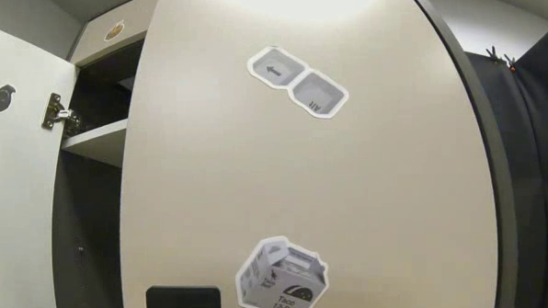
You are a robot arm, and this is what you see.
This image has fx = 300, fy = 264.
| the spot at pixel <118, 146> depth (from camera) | 38.5 cm |
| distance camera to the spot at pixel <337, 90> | 20.4 cm |
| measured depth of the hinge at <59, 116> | 34.3 cm |
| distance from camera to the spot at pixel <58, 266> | 29.4 cm |
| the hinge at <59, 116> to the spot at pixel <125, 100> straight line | 18.2 cm |
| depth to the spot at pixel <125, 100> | 51.7 cm |
